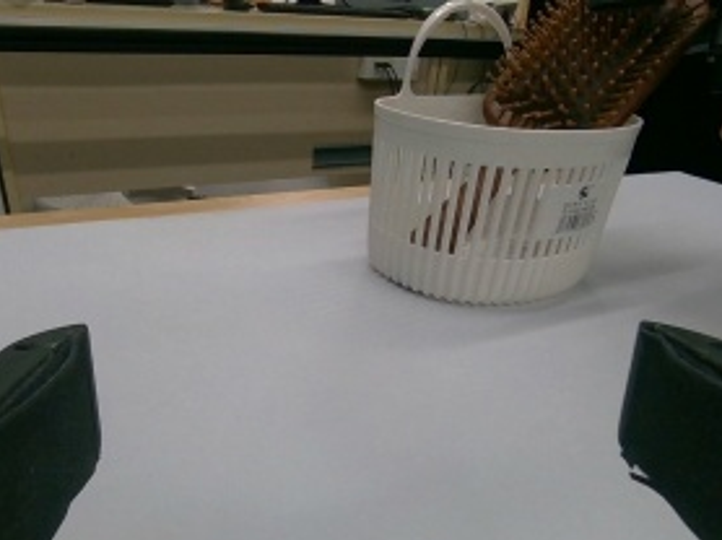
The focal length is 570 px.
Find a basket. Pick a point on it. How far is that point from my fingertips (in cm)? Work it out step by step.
Where the fingertips would meet: pixel (344, 349), depth: about 11.4 cm
Basket: pixel (489, 196), depth: about 29.1 cm
Ahead = object depth - fingertip depth = 29.1 - 11.4 = 17.7 cm
Right of the fingertips: about 9.0 cm
Down from the fingertips: about -6.7 cm
Straight-line distance = sqrt(ahead^2 + right^2 + down^2) = sqrt(17.7^2 + 9.0^2 + (-6.7)^2) = 21.0 cm
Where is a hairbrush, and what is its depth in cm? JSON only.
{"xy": [585, 68], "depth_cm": 32.4}
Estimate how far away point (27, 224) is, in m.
0.460
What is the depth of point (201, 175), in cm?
151.1
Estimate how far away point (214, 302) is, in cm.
31.8
